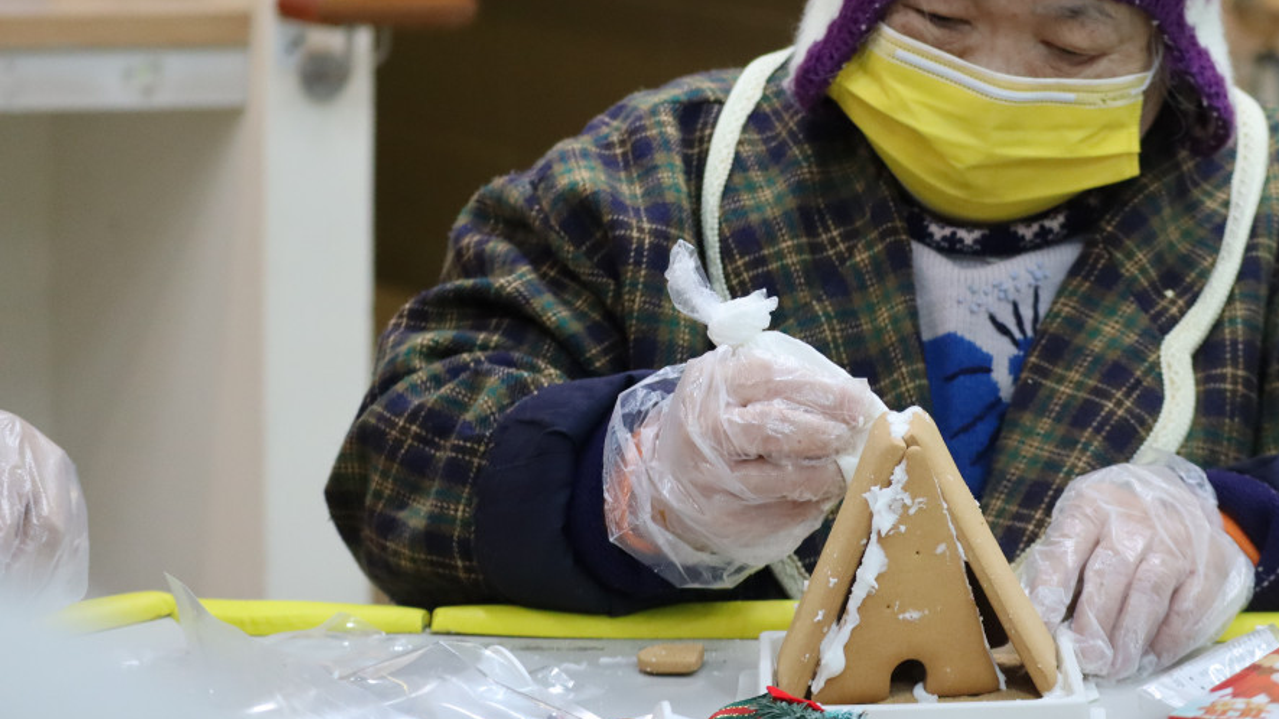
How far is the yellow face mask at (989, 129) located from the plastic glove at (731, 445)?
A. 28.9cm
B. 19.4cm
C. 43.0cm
A
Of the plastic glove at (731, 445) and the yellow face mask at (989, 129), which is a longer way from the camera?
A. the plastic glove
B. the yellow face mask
B
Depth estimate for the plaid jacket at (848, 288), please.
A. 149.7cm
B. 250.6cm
A
